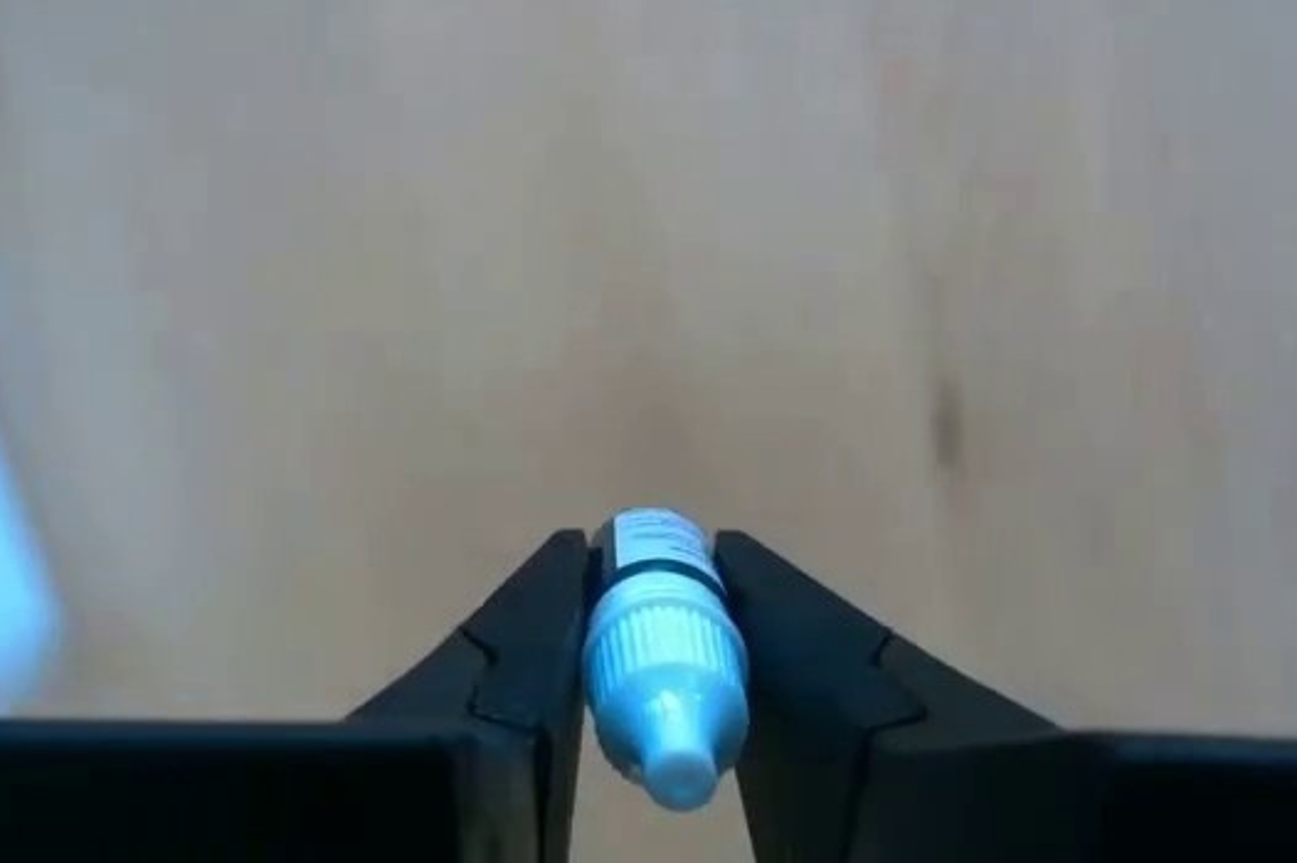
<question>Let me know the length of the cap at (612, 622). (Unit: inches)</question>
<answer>Maybe 1 inch.</answer>
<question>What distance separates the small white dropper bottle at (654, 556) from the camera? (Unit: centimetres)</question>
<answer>Roughly 9 centimetres from the viewpoint.</answer>
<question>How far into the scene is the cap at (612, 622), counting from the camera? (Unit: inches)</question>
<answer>3 inches from the camera.</answer>
